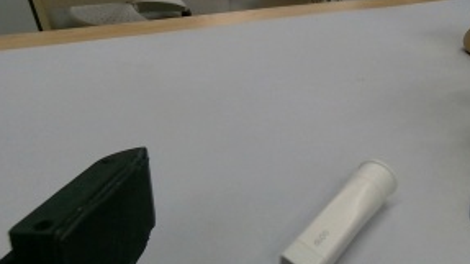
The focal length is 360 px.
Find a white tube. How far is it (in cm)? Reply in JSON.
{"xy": [311, 253], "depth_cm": 17.0}
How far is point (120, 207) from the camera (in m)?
0.075
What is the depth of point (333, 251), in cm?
17.4
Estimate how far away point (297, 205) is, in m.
0.220
